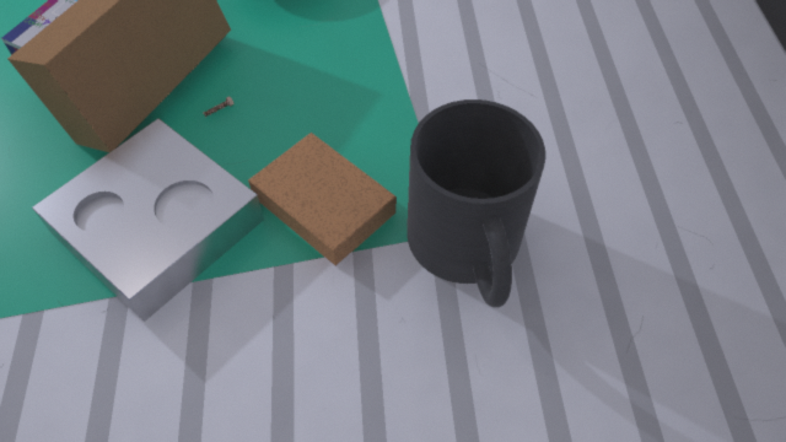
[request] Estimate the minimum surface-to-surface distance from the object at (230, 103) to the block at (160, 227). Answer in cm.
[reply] 3.3 cm
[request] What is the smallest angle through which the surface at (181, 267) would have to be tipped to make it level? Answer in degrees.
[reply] 89°
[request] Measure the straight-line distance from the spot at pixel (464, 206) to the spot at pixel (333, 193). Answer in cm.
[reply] 11.0 cm
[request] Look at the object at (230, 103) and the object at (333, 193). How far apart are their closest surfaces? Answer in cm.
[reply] 7.2 cm
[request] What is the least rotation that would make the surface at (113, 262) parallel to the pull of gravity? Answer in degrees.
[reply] 90°
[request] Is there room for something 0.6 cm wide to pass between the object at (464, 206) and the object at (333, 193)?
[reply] yes
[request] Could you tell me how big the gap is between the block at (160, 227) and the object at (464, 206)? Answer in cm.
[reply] 9.4 cm
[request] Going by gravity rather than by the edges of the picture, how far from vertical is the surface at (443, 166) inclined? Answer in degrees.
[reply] 0°
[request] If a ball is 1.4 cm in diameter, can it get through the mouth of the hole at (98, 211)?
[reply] yes
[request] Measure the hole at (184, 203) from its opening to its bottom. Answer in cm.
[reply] 0.4 cm
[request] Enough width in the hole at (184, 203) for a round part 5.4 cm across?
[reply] no
